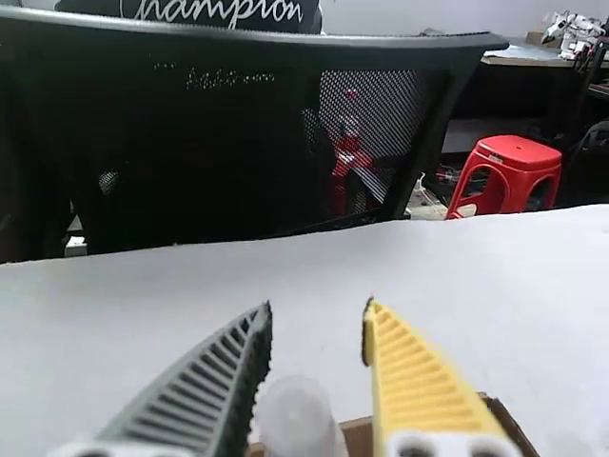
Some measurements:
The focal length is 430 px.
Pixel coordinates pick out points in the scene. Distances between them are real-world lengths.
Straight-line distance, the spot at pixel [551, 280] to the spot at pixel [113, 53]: 46.4 cm.
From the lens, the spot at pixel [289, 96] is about 48.6 cm away.
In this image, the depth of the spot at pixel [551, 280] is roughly 39.8 cm.
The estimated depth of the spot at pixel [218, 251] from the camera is 41.6 cm.
